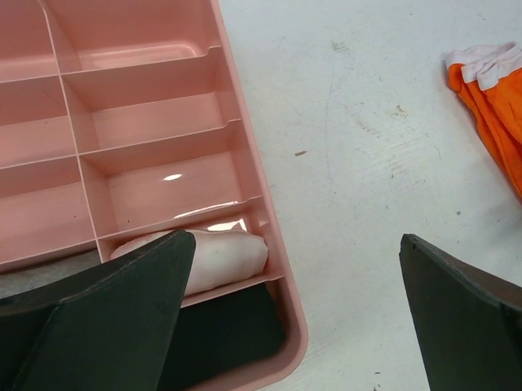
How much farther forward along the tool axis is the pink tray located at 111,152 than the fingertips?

The pink tray located at 111,152: 10.4 cm.

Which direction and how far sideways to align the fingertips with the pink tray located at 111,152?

13.8 cm left to line up with the pink tray located at 111,152.

